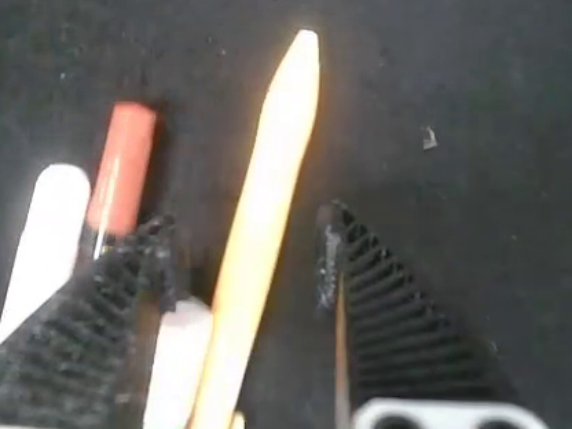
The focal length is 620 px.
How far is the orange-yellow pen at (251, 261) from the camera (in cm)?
13.1
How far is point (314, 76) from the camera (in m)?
0.132
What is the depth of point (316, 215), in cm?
14.0
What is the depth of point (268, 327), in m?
0.143
